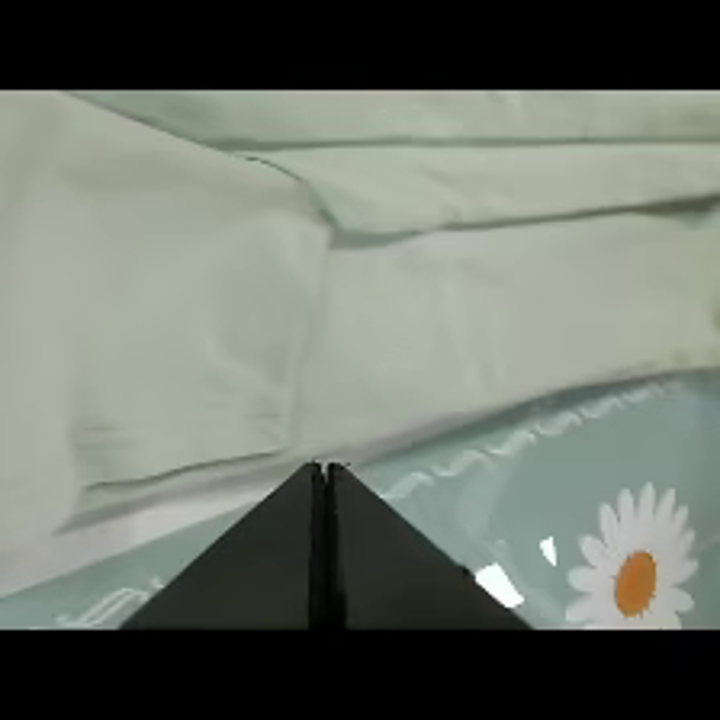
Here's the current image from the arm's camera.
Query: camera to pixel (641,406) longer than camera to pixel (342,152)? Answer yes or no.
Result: Yes.
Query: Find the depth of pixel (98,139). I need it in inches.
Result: 10.4
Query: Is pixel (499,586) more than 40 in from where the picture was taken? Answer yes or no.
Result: No.
